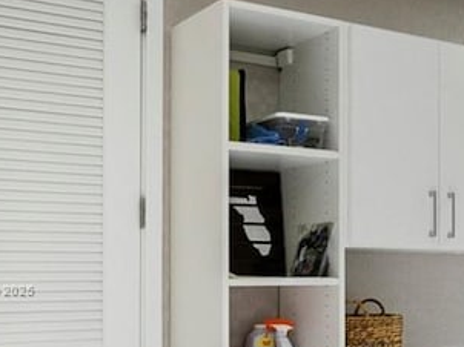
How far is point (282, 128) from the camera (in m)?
2.918
